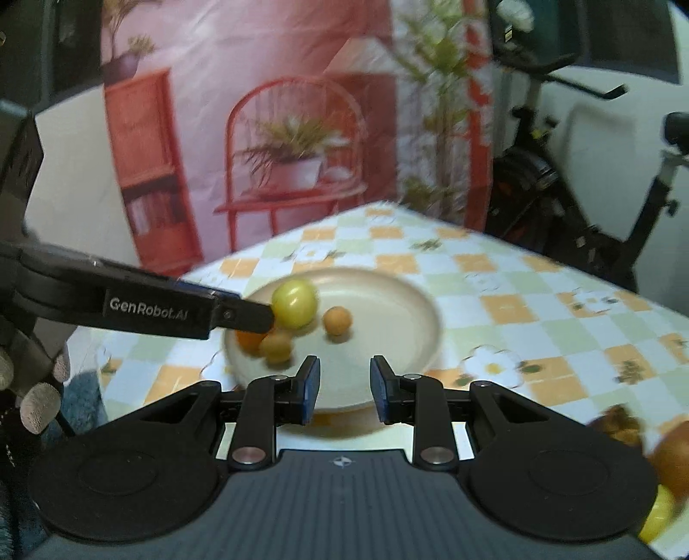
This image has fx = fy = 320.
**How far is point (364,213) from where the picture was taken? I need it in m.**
approximately 0.602 m

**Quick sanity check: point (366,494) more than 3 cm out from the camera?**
yep

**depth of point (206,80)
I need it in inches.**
approximately 26.3 in

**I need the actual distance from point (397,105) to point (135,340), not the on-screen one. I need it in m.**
approximately 0.915 m

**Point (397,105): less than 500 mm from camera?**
nope

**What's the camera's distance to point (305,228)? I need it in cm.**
approximately 54.9 cm

